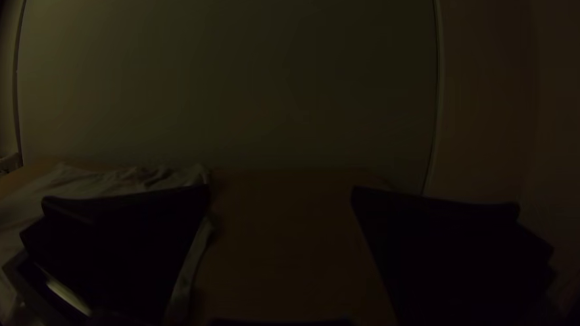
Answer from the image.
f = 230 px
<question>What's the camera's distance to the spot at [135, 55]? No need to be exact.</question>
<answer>About 46 cm from the camera.</answer>
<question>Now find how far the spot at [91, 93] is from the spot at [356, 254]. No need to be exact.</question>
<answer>That's roughly 79 cm.</answer>
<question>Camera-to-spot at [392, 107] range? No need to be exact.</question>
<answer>Roughly 58 cm from the viewpoint.</answer>
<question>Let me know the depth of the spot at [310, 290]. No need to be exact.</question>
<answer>About 22 cm.</answer>
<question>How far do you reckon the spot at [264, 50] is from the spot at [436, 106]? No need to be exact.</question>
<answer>My estimate is 56 cm.</answer>
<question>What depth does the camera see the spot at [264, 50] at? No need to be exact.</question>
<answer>I'd say 50 cm.</answer>
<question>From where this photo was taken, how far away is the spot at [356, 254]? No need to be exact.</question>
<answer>Its depth is about 27 cm.</answer>
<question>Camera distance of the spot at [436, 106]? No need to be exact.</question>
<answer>The depth is 60 cm.</answer>
